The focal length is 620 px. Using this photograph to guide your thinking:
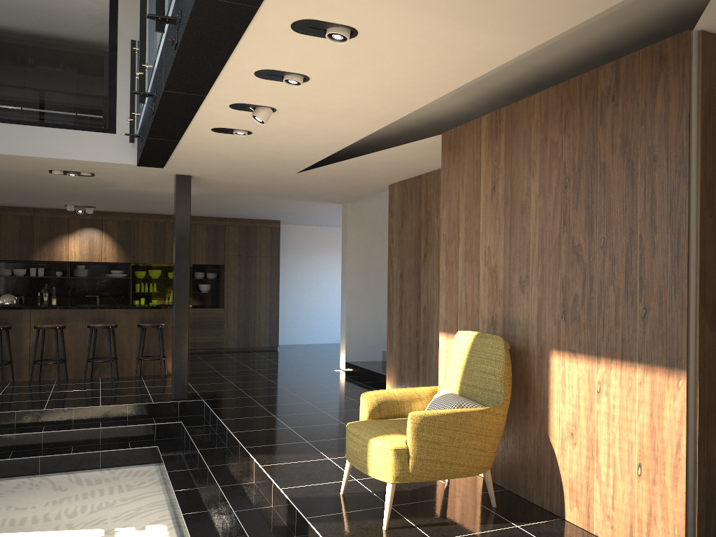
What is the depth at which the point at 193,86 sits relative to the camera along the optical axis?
157 inches

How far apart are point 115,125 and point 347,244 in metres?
4.14

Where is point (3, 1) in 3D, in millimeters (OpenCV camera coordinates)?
(-14596, -11350, 25503)

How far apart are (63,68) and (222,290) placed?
20.4 meters

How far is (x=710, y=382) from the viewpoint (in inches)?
120

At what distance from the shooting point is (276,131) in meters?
5.24

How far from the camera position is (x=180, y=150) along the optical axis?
606 cm

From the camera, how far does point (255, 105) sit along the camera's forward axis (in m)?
4.45

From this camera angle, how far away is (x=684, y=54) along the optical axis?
3050mm

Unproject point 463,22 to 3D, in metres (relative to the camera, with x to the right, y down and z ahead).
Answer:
(0.51, -1.23, 2.99)

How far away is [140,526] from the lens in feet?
16.3

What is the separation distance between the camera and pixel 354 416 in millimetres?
6605

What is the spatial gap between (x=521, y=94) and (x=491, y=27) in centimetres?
225

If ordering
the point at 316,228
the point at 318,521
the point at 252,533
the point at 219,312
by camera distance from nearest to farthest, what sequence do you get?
the point at 318,521 → the point at 252,533 → the point at 219,312 → the point at 316,228

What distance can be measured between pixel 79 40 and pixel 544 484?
96.5 feet

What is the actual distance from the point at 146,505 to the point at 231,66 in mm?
3862

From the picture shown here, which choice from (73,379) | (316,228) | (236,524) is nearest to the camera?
(236,524)

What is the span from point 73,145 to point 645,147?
568 centimetres

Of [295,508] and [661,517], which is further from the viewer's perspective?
[295,508]

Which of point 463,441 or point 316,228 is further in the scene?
point 316,228

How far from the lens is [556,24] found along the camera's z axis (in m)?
3.00

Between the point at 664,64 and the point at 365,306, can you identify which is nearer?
the point at 664,64

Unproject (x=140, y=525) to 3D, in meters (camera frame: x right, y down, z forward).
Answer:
(-1.75, 2.00, 4.98)
